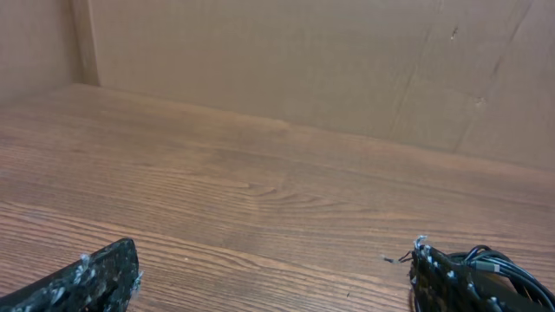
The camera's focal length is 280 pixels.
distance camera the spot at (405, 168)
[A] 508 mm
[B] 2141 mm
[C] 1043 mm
A
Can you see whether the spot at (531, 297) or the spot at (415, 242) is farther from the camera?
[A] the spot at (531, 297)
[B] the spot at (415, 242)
B
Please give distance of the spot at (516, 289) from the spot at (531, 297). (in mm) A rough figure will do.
14 mm
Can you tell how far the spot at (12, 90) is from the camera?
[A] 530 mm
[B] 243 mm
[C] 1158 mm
A
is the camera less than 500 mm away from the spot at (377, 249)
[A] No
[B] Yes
B
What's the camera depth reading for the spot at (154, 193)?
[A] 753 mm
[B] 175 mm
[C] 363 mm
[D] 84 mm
C
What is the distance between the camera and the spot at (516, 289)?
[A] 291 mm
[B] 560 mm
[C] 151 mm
A
